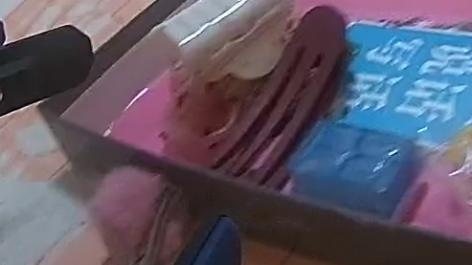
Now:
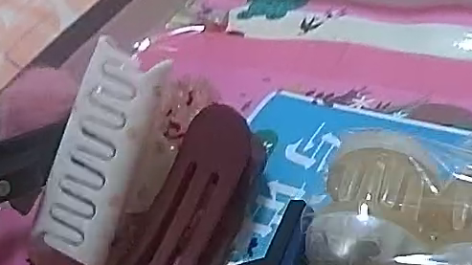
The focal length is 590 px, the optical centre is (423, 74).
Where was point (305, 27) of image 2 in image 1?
out of view
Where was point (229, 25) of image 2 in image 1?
out of view
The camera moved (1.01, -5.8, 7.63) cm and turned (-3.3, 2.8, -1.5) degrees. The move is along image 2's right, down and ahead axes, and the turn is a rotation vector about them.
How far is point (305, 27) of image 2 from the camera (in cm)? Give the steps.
Same point in image 1: out of view, so can't triangulate
Depth by eye ≈ 28.6 cm
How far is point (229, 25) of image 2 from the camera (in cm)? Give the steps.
Same point in image 1: out of view, so can't triangulate
Depth by eye ≈ 29.7 cm
